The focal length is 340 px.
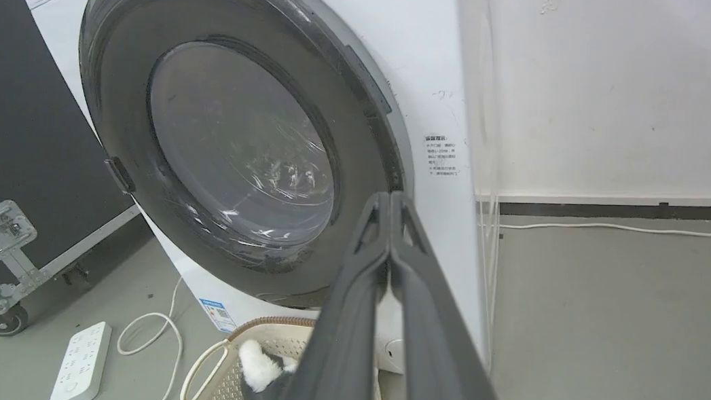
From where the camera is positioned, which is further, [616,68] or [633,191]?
[633,191]

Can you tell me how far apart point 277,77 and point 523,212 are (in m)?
0.825

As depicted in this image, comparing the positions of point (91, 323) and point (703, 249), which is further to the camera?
point (91, 323)

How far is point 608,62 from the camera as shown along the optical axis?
647mm

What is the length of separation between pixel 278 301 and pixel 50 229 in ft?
3.027

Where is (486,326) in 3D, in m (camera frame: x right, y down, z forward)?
(0.190, 0.184, 0.477)

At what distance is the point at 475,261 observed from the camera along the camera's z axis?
0.399m

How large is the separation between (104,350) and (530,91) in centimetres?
124.5

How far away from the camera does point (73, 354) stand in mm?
891

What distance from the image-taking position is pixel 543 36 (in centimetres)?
67.1

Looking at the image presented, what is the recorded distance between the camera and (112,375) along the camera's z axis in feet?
2.739

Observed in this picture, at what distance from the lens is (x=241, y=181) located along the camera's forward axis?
1.811ft

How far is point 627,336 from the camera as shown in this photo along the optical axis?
585 millimetres

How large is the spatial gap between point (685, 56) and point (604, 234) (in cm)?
43.4

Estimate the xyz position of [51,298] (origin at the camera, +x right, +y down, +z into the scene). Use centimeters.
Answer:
(-104.5, 33.8, 120.1)

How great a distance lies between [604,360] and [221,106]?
764mm

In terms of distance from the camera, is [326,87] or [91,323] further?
[91,323]

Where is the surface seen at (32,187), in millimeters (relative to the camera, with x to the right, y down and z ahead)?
(-916, -37, 978)

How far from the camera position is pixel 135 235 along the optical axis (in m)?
1.446

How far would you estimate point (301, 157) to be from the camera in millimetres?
470

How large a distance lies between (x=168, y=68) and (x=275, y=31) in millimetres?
214

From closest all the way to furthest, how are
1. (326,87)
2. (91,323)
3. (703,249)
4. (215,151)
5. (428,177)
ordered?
(326,87)
(428,177)
(215,151)
(703,249)
(91,323)

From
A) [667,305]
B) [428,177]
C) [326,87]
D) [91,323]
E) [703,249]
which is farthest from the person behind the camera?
[91,323]
